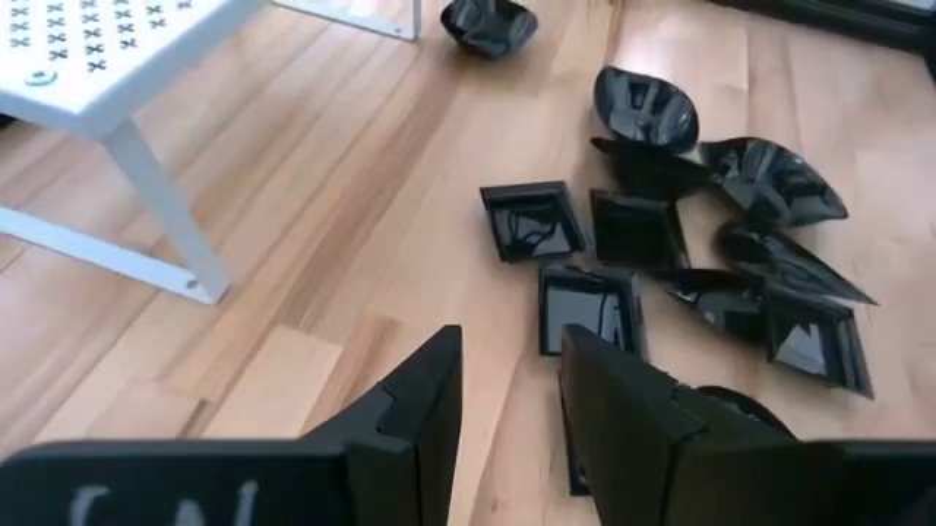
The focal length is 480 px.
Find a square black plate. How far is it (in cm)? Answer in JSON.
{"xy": [531, 216], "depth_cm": 32.0}
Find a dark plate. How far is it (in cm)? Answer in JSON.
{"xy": [645, 108], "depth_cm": 39.5}
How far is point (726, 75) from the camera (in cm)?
46.1
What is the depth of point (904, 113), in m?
0.46
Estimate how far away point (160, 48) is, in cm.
18.0
